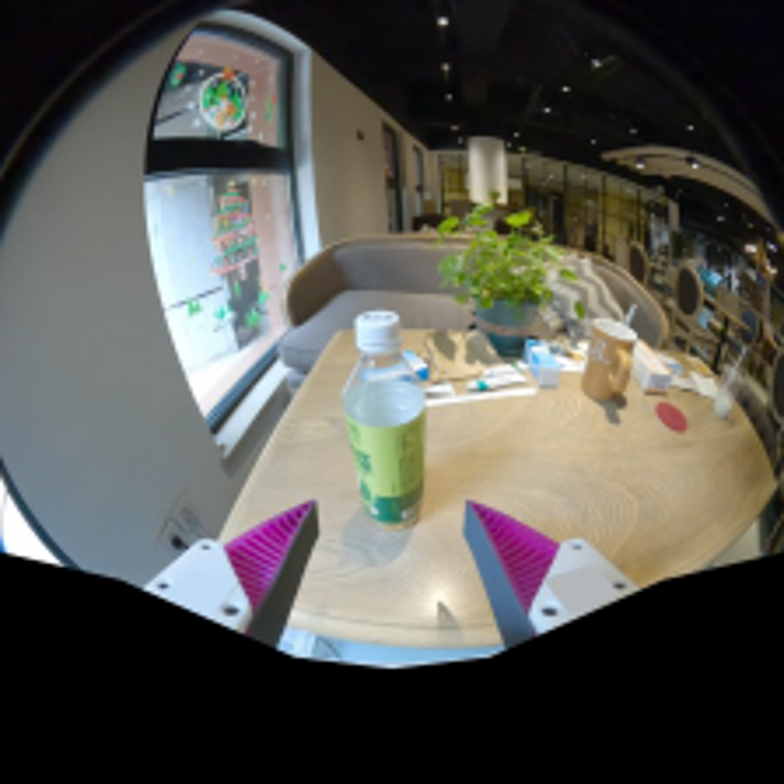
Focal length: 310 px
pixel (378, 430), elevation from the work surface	139 mm
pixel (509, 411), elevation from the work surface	0 mm
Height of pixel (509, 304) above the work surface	112 mm
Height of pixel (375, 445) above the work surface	124 mm
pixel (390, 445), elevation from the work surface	125 mm
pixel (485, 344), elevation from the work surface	29 mm
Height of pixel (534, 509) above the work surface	0 mm
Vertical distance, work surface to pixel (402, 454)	112 mm
